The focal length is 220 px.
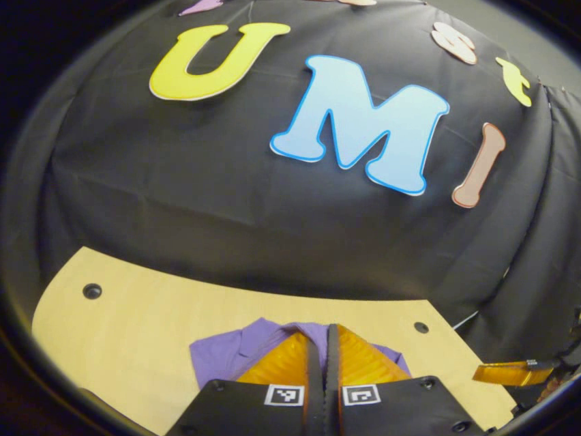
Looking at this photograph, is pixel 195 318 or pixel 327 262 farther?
pixel 327 262

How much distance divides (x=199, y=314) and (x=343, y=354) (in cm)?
44.9

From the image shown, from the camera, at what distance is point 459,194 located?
1.680ft

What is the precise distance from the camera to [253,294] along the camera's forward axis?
55.0 cm

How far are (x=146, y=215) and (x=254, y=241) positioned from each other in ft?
1.070

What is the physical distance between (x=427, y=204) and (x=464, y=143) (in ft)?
0.808

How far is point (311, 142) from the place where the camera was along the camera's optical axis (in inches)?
17.94

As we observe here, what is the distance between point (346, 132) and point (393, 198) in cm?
22.5

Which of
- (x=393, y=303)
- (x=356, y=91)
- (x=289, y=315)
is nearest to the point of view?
(x=356, y=91)

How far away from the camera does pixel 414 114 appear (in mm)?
421

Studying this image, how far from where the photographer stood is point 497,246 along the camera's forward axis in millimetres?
558

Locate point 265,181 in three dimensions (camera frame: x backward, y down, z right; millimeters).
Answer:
(-489, -95, -58)

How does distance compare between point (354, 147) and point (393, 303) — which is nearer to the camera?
point (354, 147)

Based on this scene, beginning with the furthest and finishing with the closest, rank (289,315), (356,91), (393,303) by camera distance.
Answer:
(393,303), (289,315), (356,91)

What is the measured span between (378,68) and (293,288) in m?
0.728

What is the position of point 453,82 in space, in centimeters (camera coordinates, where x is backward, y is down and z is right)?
(-37.4, -46.2, 44.2)

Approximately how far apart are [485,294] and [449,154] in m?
0.695

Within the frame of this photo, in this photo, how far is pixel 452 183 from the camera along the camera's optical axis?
19.61 inches

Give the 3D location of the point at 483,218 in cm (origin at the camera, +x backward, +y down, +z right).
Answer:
(-54.9, -1.0, 67.4)

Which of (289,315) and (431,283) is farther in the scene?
(431,283)

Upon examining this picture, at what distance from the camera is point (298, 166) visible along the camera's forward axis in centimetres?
47.4

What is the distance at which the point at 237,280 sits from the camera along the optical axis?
1.951 feet

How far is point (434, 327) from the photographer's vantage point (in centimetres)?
52.7
